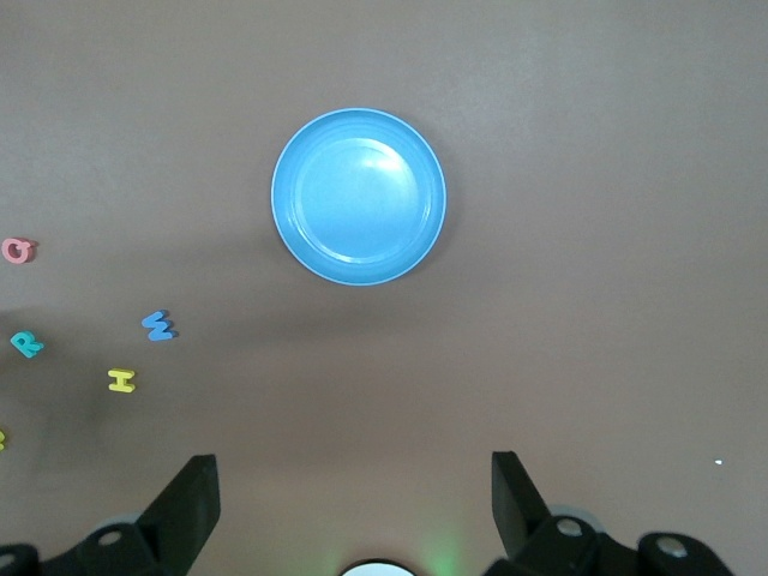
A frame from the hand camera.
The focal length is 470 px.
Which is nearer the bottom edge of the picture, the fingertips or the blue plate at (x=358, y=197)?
the fingertips
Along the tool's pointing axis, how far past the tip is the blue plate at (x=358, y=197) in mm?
approx. 393 millimeters
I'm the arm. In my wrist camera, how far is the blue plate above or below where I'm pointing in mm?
up: 123 millimeters
